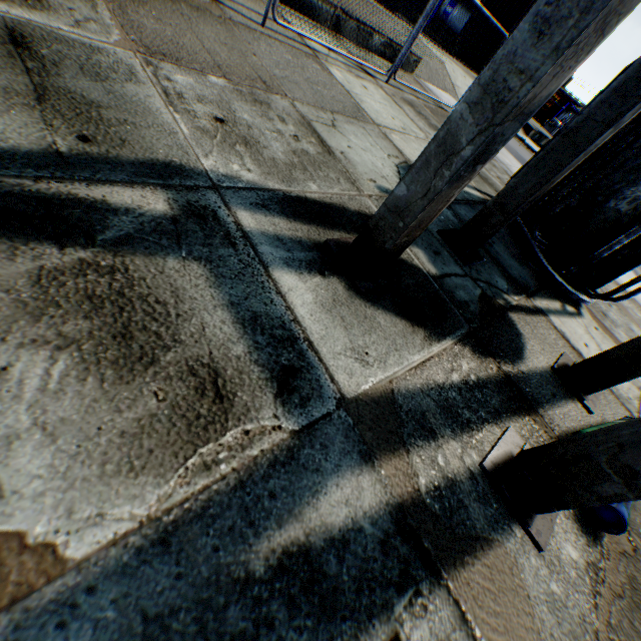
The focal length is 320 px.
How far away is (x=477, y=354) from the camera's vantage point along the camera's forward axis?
312 centimetres

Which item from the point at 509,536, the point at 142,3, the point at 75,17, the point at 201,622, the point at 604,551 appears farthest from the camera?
the point at 142,3

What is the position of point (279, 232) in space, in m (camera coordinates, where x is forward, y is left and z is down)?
(2.67, 0.34, -0.73)

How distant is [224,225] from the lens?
7.86 feet

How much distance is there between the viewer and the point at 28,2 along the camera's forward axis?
9.01 feet

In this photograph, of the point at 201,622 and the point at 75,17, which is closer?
the point at 201,622

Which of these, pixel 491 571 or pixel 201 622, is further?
pixel 491 571

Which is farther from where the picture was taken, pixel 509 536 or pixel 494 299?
pixel 494 299

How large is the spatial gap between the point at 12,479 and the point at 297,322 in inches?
60.4

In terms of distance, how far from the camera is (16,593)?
3.32ft

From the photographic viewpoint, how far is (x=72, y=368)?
142 cm

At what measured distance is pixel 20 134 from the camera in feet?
6.45

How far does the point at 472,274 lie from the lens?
4121 millimetres

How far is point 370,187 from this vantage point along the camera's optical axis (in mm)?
4078

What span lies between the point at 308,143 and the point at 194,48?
175cm

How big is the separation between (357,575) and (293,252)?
83.0 inches

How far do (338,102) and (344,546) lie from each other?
610 centimetres

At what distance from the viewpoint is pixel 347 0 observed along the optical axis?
964cm

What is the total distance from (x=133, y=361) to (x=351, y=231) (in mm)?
2347

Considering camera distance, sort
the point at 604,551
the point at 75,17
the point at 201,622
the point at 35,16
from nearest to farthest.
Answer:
the point at 201,622 → the point at 604,551 → the point at 35,16 → the point at 75,17

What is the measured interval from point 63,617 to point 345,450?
128 centimetres

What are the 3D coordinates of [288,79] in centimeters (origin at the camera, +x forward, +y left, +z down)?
(484, 48, -363)

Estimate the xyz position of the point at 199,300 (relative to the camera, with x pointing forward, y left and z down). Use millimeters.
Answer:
(1930, 727, -118)
